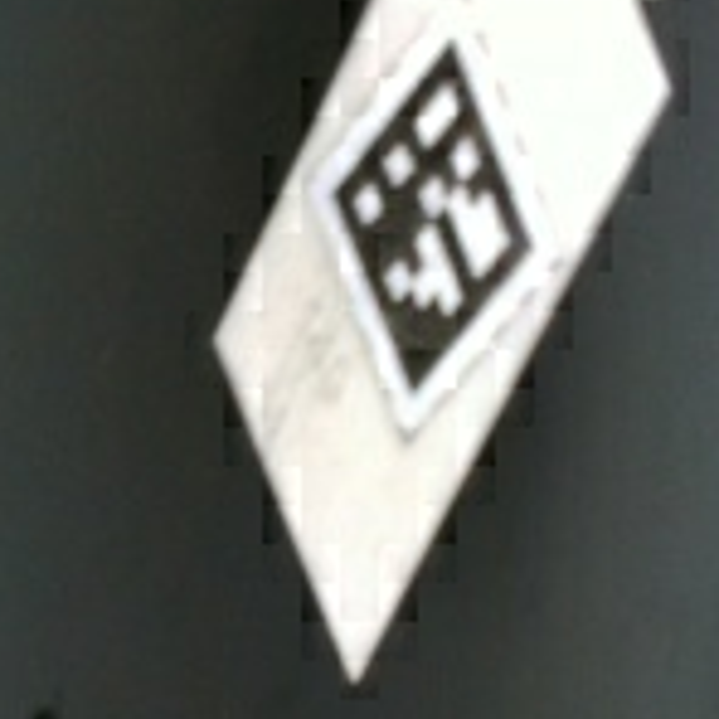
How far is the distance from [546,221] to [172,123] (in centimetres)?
7.2

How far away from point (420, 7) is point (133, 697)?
9.8cm

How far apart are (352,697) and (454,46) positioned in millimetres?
78

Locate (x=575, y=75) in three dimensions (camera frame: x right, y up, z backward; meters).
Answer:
(0.028, 0.021, -0.101)

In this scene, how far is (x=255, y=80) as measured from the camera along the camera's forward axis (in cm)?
14.0

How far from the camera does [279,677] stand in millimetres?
150

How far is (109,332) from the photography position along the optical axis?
14.6 centimetres

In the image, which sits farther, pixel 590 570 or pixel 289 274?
pixel 590 570

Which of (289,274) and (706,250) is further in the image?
(706,250)

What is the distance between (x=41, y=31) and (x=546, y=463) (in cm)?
10.3

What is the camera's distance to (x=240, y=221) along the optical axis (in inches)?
5.60

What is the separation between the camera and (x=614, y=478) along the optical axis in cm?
14.2

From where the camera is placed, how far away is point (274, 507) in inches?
5.79

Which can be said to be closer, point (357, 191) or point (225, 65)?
point (357, 191)

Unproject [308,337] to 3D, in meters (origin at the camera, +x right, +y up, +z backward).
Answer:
(-0.007, 0.002, -0.107)

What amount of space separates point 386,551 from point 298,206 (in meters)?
0.030

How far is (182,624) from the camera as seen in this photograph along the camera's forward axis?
0.494 ft

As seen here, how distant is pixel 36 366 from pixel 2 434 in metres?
0.011

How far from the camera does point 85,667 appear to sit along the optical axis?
15.3 centimetres

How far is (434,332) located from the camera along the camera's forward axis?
10.6 cm

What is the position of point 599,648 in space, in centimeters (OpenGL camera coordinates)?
(4.5, -3.1, -14.5)
